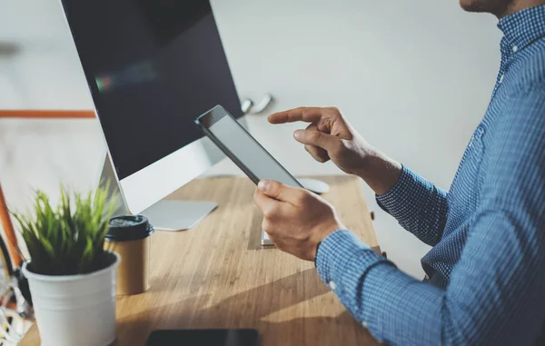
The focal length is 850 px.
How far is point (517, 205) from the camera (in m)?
1.109
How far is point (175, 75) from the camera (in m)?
1.604
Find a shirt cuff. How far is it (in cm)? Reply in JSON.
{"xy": [343, 259], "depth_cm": 121.2}
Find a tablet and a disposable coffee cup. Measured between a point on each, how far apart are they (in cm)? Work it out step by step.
Tablet: at (242, 147), depth ~ 137.0 cm
Disposable coffee cup: at (131, 252), depth ~ 130.6 cm
Difference in the image plane ~ 23.4 cm
Depth difference = 137.0 - 130.6 = 6.4 cm
Total distance = sqrt(difference in the image plane**2 + depth difference**2) = sqrt(23.4**2 + 6.4**2) = 24.3 cm
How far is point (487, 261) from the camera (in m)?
1.107
